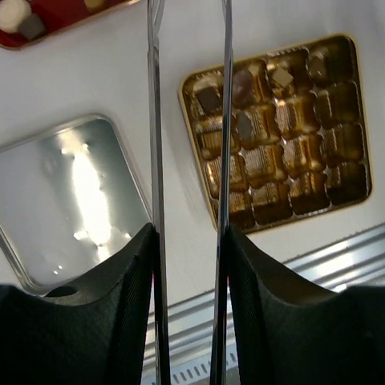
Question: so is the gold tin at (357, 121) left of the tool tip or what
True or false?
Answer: false

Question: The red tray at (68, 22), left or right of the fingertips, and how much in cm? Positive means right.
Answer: -13.0

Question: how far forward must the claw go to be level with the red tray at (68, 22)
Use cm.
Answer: 26.9

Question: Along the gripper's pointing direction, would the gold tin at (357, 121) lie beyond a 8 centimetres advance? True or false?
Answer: true

